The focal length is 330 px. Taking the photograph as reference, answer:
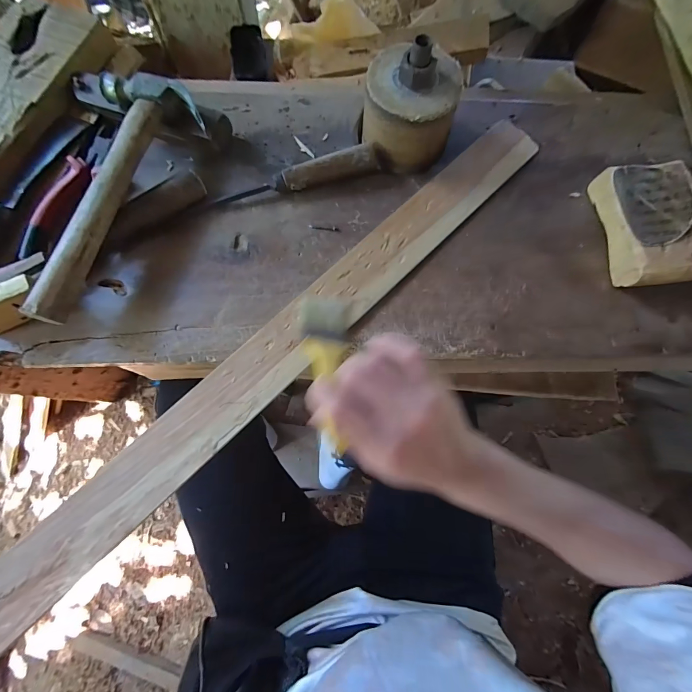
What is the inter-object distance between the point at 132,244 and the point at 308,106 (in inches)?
10.86

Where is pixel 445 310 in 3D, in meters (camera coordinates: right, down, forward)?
(0.108, -0.039, 0.358)

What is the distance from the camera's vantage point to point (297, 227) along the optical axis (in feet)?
1.250

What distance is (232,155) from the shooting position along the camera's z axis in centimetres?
40.1

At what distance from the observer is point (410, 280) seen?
367 millimetres

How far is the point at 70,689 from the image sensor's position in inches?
36.39

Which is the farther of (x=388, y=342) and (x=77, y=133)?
(x=77, y=133)

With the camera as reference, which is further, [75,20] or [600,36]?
[600,36]

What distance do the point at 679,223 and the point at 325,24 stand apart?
56.9cm

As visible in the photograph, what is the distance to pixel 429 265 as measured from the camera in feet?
1.214

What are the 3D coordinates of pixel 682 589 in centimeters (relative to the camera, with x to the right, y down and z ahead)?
(27.0, 19.6, 26.6)

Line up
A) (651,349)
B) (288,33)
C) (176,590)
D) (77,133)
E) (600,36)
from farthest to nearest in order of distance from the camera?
1. (600,36)
2. (176,590)
3. (288,33)
4. (77,133)
5. (651,349)

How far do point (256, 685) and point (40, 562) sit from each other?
0.260m

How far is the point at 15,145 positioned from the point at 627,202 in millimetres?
660

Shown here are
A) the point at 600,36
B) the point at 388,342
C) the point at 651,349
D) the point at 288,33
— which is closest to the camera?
the point at 388,342

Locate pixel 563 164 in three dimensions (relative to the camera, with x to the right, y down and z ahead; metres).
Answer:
(0.268, -0.225, 0.408)

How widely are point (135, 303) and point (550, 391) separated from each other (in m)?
0.517

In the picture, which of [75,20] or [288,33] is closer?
[75,20]

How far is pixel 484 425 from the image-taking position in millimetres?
1052

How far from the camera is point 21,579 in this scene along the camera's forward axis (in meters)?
0.286

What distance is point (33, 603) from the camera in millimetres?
281

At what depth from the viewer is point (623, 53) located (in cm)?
115.2

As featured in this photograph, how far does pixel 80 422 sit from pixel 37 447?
241 millimetres
